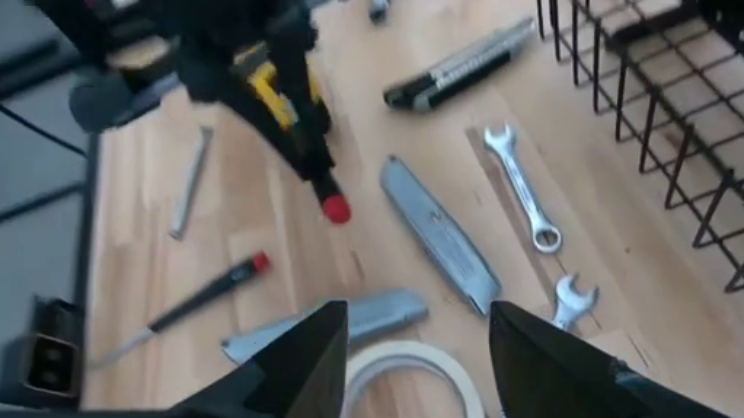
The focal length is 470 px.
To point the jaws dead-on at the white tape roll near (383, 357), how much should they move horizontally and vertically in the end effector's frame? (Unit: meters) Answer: 0.005 m left and 0.129 m down
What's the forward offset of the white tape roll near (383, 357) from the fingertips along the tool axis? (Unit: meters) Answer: 0.167 m
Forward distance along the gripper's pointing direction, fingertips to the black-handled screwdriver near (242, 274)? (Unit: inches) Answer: 9.8 in
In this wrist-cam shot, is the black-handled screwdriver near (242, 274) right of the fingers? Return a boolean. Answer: false
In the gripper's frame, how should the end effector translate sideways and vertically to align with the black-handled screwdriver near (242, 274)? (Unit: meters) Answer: 0.118 m left and 0.107 m down
